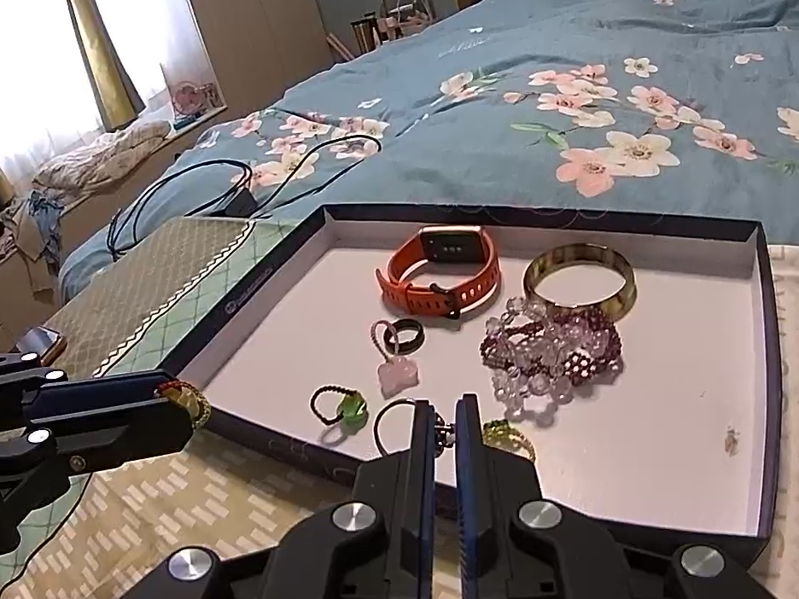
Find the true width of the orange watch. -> Approximately 7.0 cm.
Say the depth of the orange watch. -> Approximately 33.0 cm.
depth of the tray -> Approximately 19.8 cm.
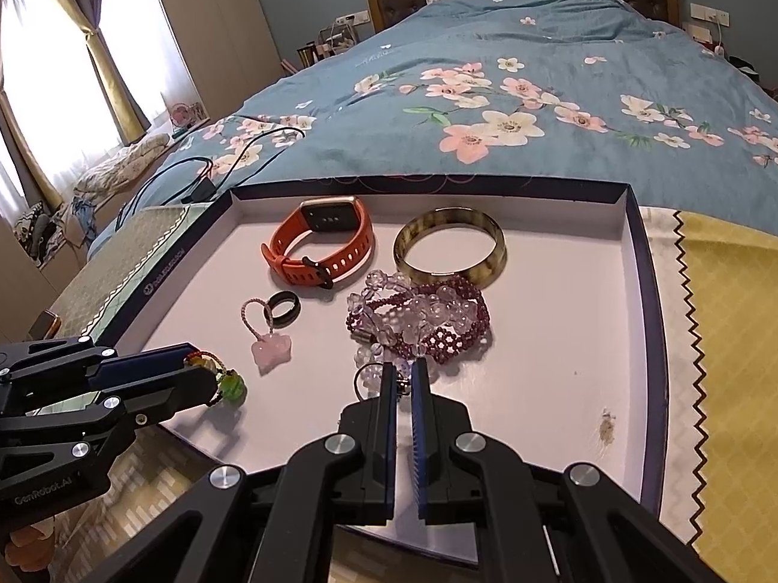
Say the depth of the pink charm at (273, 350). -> Approximately 18.0 cm.
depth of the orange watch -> Approximately 23.8 cm.
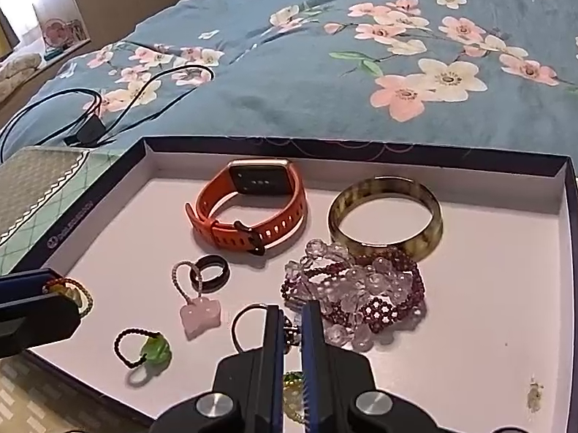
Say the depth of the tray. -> Approximately 17.2 cm.
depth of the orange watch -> Approximately 28.0 cm.
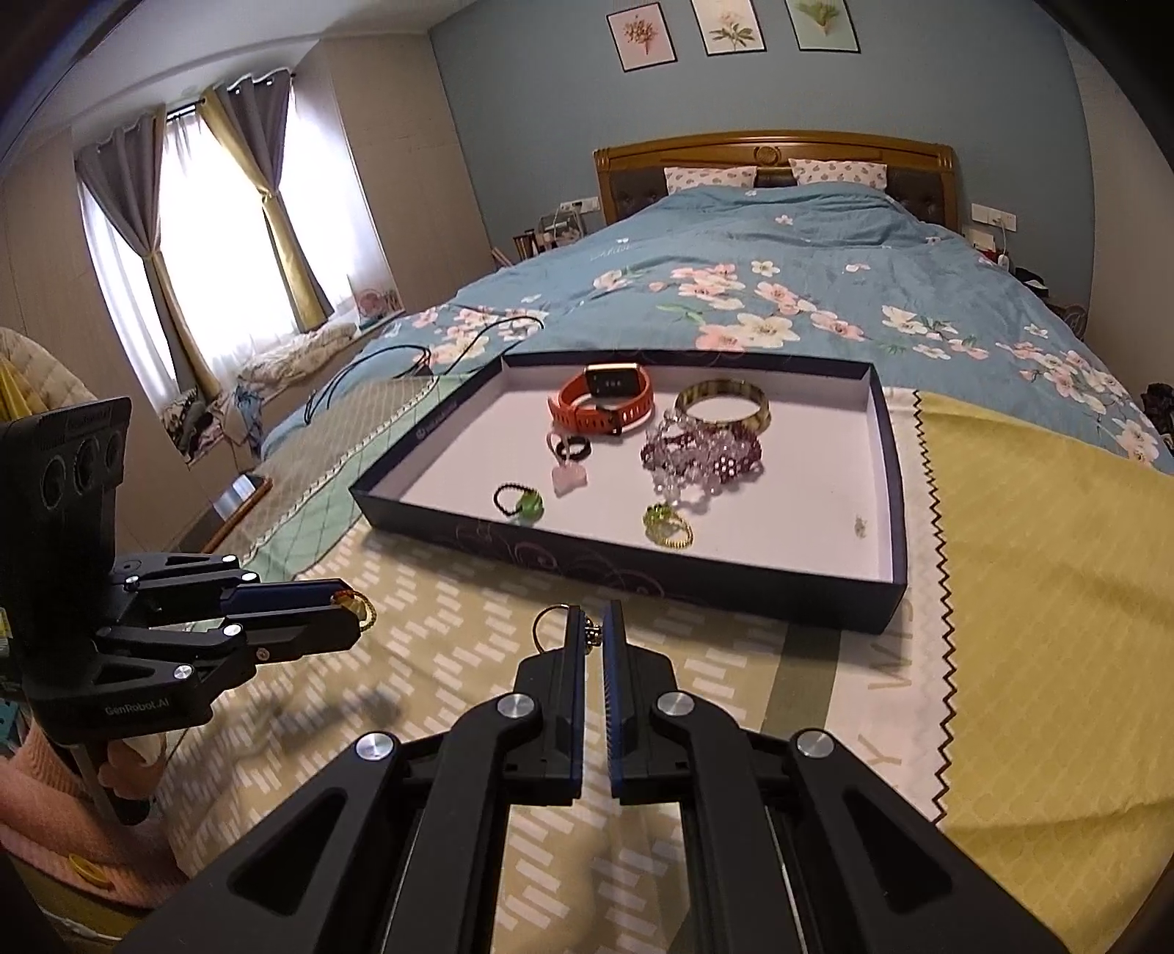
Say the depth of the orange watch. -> Approximately 32.3 cm.
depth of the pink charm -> Approximately 26.1 cm.
